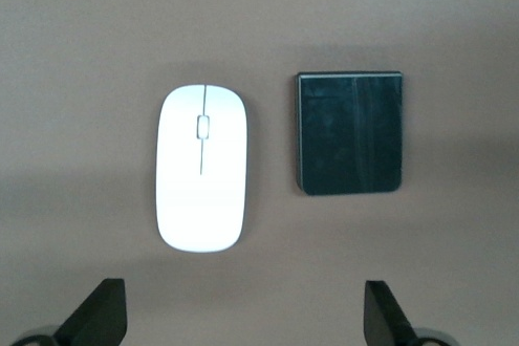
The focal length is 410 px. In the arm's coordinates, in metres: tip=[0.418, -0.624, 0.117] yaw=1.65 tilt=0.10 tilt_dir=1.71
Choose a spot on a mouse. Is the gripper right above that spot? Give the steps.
Mouse: pixel (200, 150)
Going straight down, the gripper lands at: (239, 232)
Offset right in the picture ≈ -0.023 m
Offset up in the picture ≈ 0.055 m
Picture right, in the arm's axes = (cos(yaw), sin(yaw)) = (cos(1.65), sin(1.65)) = (-0.079, 0.997)
Picture up, in the arm's axes = (-sin(yaw), cos(yaw)) = (-0.997, -0.079)
Move = offset right × picture right + offset up × picture up = -0.023 × (-0.079, 0.997) + 0.055 × (-0.997, -0.079) = (-0.053, -0.027) m
New position = tip + move = (0.418, -0.624) + (-0.053, -0.027) = (0.365, -0.651) m
Length of the move = √((-0.053)² + (-0.027)²) = 0.059 m
Lined up (within 0.02 m)? 0.059 ≥ 0.02, so no
